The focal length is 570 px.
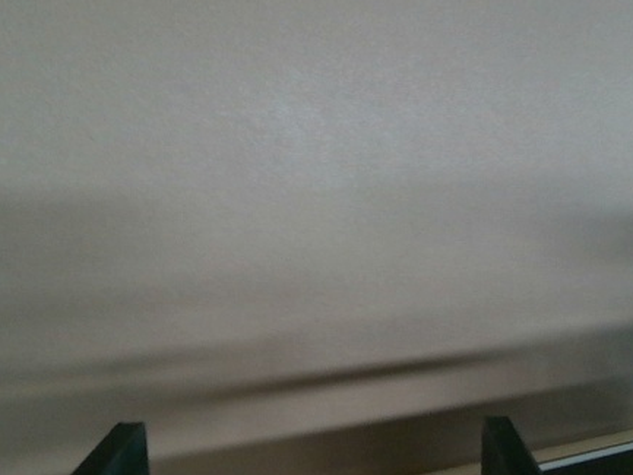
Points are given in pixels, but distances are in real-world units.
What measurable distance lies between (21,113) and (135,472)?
15.8 cm

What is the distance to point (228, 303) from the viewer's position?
0.268m

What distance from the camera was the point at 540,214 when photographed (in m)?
0.316

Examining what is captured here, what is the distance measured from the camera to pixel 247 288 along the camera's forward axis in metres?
0.270

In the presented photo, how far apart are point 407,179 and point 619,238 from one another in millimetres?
151

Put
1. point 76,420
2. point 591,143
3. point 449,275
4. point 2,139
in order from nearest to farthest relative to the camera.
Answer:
1. point 2,139
2. point 76,420
3. point 449,275
4. point 591,143

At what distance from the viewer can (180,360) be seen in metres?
0.264

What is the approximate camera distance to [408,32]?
28.1 cm

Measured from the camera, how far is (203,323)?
0.266 m

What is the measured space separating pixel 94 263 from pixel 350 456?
16.0 cm

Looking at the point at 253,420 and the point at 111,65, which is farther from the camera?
the point at 253,420

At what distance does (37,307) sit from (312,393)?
0.430 feet

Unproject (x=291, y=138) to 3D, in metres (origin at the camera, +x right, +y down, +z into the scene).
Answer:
(-0.011, -0.047, 0.269)

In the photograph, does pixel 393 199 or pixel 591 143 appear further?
pixel 591 143

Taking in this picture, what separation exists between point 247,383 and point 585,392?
21.0 cm

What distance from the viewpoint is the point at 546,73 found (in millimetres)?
308

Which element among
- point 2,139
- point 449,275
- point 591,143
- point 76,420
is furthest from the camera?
point 591,143

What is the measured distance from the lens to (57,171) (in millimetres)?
240

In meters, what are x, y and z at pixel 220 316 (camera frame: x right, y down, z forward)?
(-0.044, 0.036, 0.268)

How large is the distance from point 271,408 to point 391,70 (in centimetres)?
17.7

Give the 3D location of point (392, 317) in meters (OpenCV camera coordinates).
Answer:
(0.040, 0.042, 0.294)

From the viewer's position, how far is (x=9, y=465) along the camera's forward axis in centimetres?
24.8

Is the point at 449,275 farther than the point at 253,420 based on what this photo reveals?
Yes
